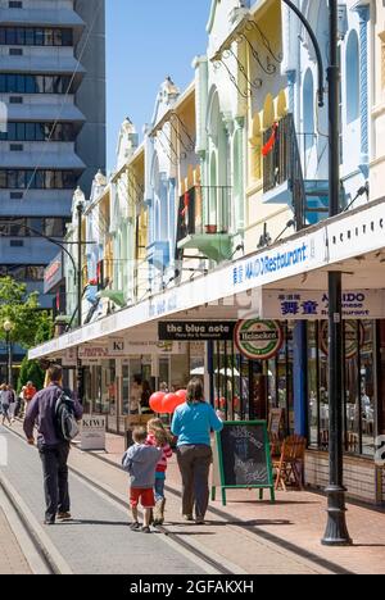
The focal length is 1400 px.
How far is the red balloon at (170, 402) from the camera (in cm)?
2282.8
